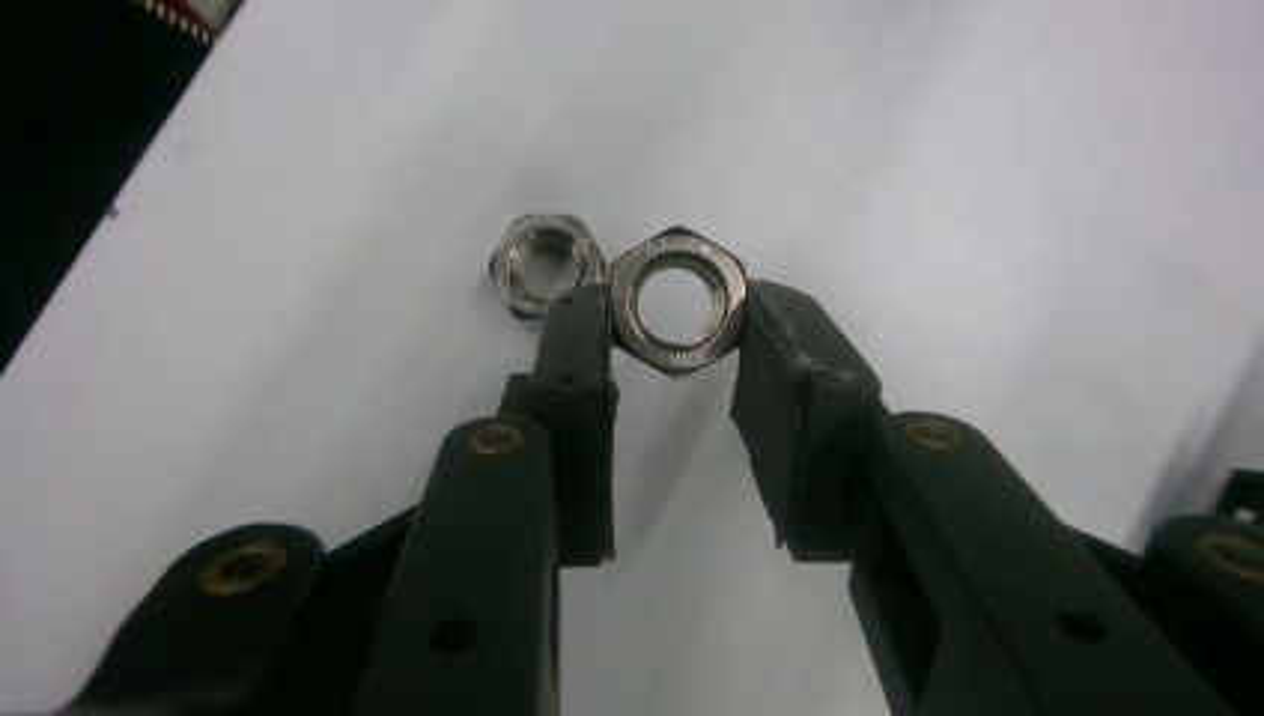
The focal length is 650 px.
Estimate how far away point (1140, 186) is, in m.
0.139
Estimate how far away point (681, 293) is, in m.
0.132
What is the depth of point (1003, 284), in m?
0.137
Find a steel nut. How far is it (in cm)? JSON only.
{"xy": [547, 237], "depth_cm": 12.6}
